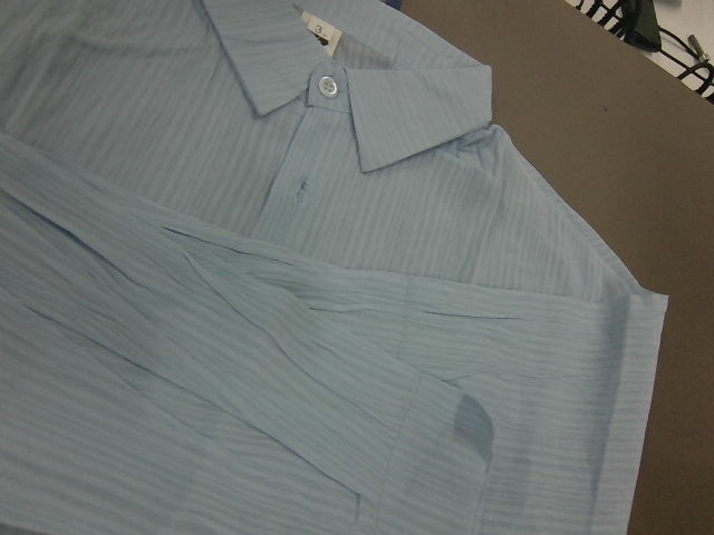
1. Tell me whether the surface at (x=334, y=240) is closer to the camera than the surface at (x=469, y=18). Write 1 for yes and 0 for no.
1
